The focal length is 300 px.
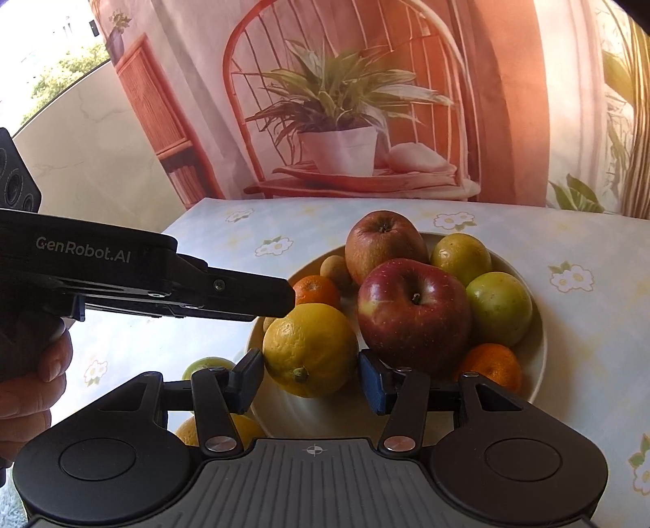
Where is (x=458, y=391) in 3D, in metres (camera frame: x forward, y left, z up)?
(0.081, -0.045, -0.033)

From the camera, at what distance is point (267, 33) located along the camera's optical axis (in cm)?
34.1

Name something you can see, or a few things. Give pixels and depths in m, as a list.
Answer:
- plate (538, 349): 0.133 m

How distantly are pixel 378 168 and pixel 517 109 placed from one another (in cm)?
23.6

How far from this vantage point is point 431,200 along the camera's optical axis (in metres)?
0.329

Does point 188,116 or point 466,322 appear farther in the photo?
point 188,116

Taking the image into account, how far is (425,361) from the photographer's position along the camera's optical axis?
0.461 ft

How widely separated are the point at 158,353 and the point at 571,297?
0.372 m

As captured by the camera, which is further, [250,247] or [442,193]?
[442,193]

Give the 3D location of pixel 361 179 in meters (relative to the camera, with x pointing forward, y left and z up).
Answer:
(0.470, -0.081, 0.170)

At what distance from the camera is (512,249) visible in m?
0.228

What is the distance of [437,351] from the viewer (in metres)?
0.139

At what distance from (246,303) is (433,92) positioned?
37.2 centimetres

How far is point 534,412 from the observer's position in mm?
58

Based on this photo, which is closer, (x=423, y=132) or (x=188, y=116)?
(x=423, y=132)

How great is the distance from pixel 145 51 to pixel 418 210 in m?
0.632

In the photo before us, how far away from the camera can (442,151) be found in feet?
1.227

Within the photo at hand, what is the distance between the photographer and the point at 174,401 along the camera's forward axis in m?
0.083
